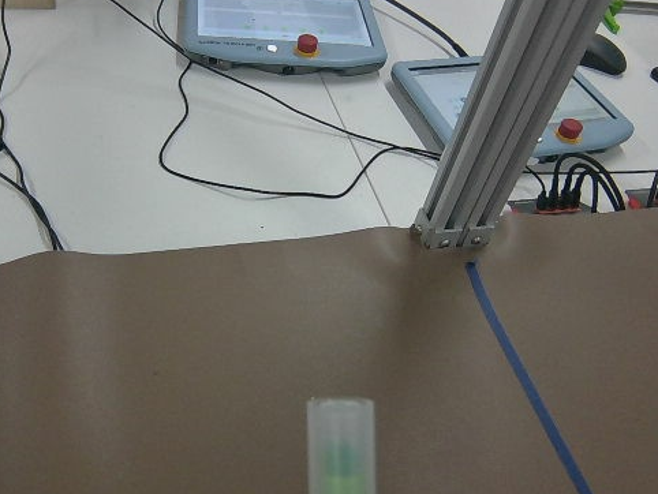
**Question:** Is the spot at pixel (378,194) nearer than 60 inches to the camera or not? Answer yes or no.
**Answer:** Yes

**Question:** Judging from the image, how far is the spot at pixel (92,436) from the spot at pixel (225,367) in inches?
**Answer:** 4 inches

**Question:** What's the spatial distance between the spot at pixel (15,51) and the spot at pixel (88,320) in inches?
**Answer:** 22 inches

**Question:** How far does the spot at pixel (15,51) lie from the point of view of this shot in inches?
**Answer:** 34 inches

